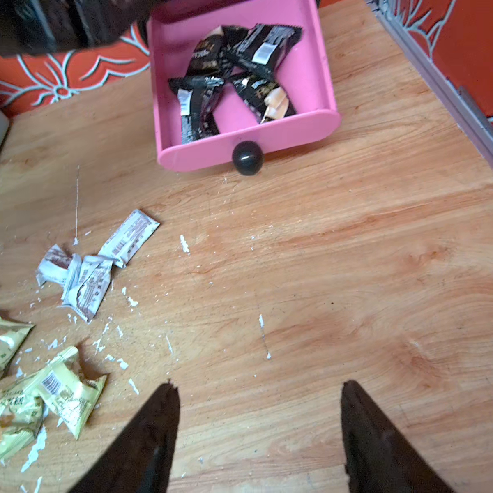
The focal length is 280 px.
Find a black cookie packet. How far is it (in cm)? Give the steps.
Position in the image: (259, 91)
Edges: (246, 72), (280, 119)
Span in the image = √((280 − 246)² + (119 − 72)²) = 58 px
Physical span ≈ 5.6 cm
Distance = focal length × physical span / span in the image = 280 × 5.6 / 58 = 27.0 cm
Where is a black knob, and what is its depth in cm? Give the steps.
Position in the image: (248, 155)
Edges: (232, 158), (263, 158)
Span in the image = 263 − 232 = 31 px
Physical span ≈ 2.8 cm
Distance = focal length × physical span / span in the image = 280 × 2.8 / 31 = 25.3 cm
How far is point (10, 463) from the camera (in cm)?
28.2
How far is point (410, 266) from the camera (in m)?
0.287
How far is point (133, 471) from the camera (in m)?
0.064
